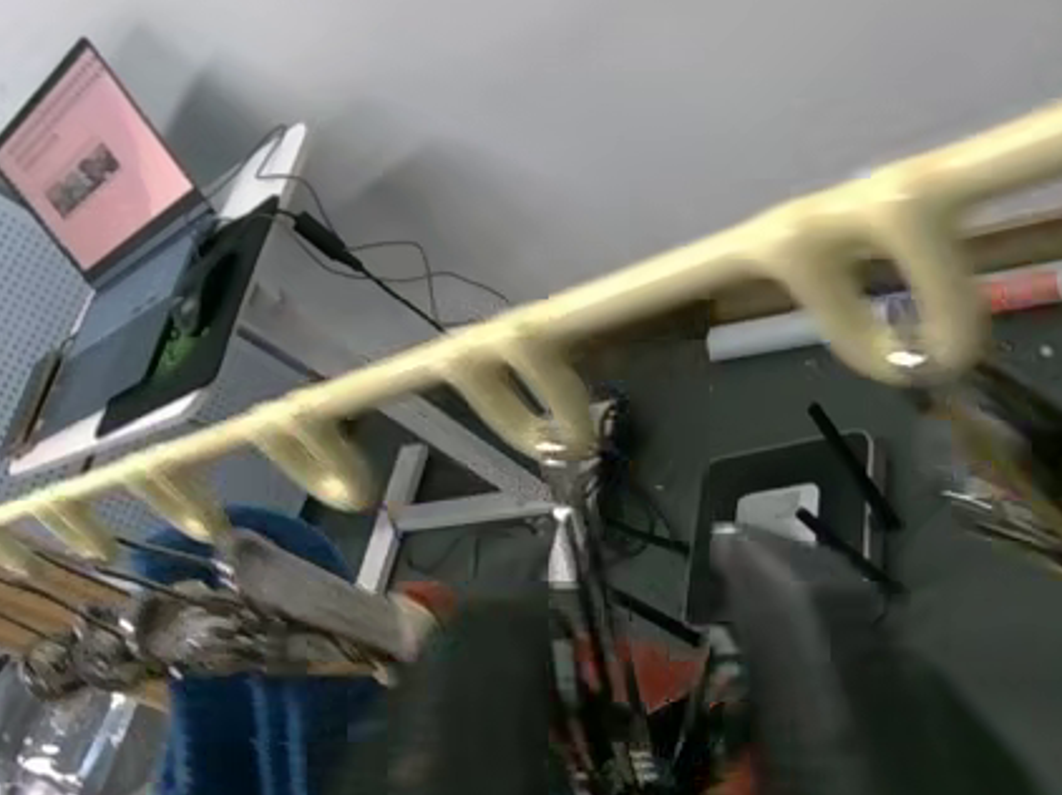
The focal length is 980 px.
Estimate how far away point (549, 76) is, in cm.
104.6
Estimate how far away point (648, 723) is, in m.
0.110
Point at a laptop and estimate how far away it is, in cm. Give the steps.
Location: (81, 157)
Edges: (72, 50), (136, 381)
Size in the image = √((136 − 72)² + (381 − 50)²) = 337 px
Real size ≈ 39.5 cm
Depth = focal length × real size ÷ size in the image = 980 × 39.5 ÷ 337 = 114.9 cm
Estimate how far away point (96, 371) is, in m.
1.193
